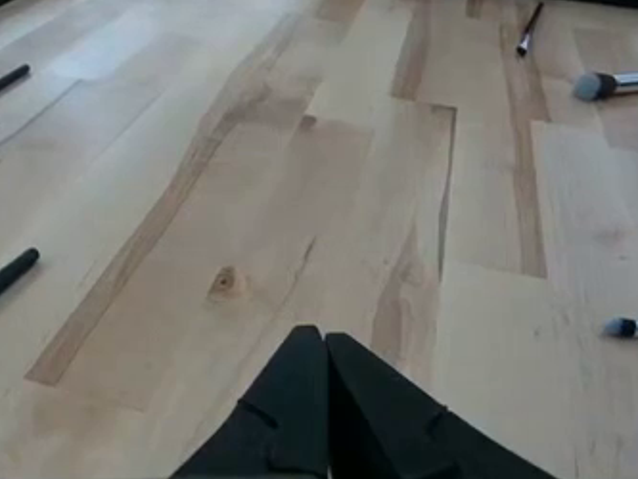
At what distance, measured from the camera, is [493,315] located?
24.6 centimetres

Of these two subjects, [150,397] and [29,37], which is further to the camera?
[29,37]

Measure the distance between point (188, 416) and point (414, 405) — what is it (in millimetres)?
133

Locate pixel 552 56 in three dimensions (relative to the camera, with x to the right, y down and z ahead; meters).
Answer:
(0.173, -0.136, 0.477)

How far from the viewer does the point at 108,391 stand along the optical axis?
7.79 inches

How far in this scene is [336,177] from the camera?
0.317 meters

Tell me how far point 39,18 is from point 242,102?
21.0 centimetres

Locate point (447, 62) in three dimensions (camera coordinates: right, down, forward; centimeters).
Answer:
(9.1, -12.6, 45.1)

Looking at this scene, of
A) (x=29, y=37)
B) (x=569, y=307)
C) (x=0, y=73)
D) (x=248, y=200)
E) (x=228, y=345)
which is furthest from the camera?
(x=29, y=37)

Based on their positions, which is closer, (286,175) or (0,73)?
(286,175)

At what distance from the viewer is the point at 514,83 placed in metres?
0.431

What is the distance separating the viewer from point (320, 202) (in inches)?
11.68

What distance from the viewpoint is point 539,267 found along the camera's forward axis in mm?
273

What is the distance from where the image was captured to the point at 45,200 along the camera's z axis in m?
0.277

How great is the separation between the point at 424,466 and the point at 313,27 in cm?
46.7

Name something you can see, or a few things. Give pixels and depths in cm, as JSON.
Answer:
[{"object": "table", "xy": [322, 263], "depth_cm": 26.1}]

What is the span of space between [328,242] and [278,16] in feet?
0.974

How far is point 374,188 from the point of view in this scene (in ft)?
1.018
